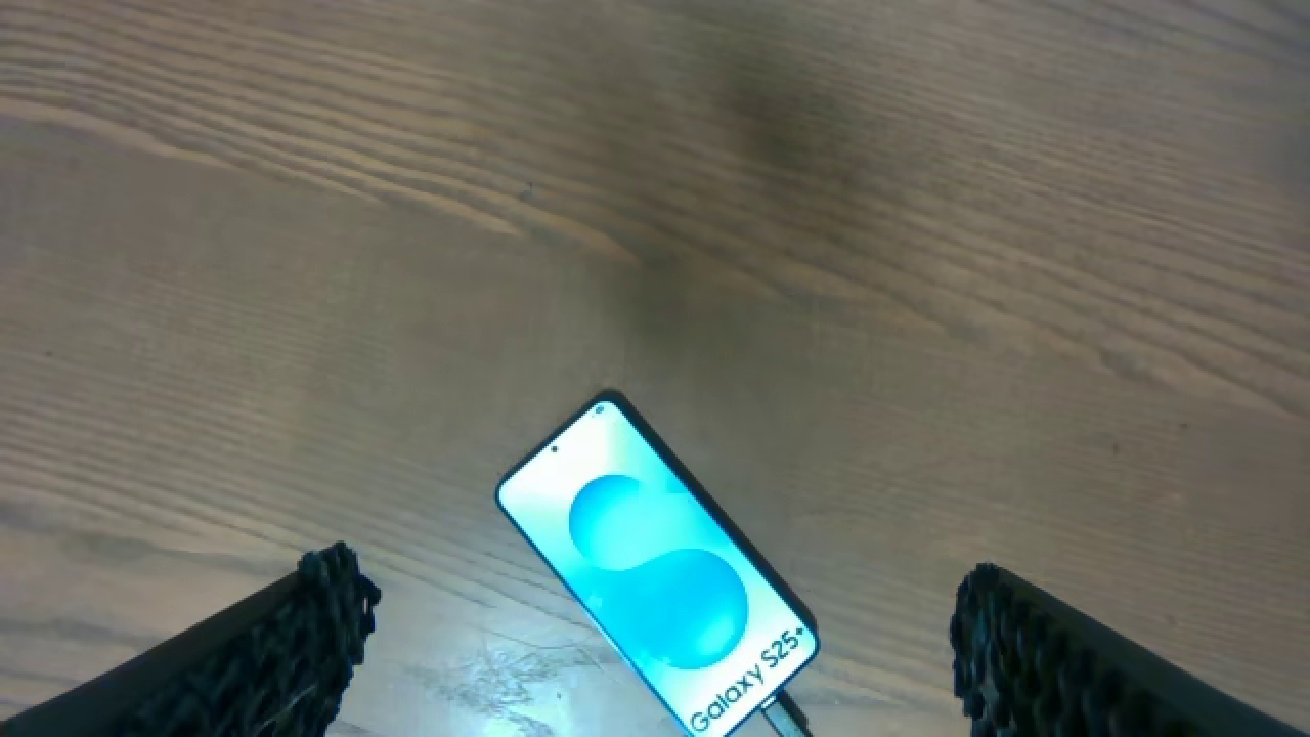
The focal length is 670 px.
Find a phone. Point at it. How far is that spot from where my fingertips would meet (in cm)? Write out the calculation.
Where the fingertips would meet: at (653, 604), depth ≈ 9.5 cm
Phone: at (688, 602), depth ≈ 30.8 cm
Ahead = object depth − fingertip depth = 30.8 − 9.5 = 21.3 cm
Right of the fingertips ≈ 1.4 cm
Down from the fingertips ≈ 7.5 cm
Total distance = √(ahead² + right² + down²) = √(21.3² + 1.4² + 7.5²) = 22.6 cm
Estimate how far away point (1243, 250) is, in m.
0.348
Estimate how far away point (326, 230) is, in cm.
33.9
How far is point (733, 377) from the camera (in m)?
0.333
